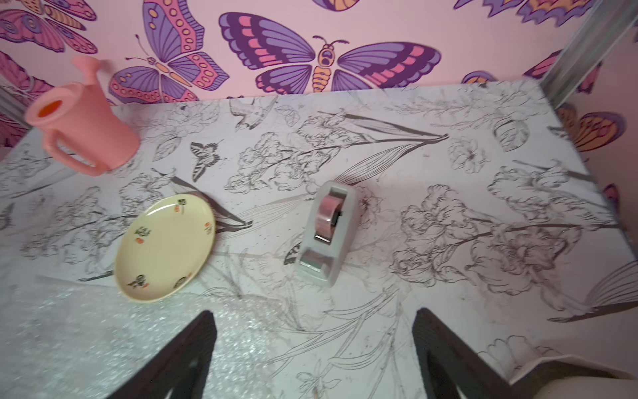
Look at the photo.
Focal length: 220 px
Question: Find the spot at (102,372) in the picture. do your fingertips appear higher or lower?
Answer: Higher

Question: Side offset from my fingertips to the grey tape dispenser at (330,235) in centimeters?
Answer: Right by 1.7 centimeters

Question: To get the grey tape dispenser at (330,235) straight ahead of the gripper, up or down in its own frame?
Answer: Down

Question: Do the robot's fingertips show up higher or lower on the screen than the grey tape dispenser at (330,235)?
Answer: Lower

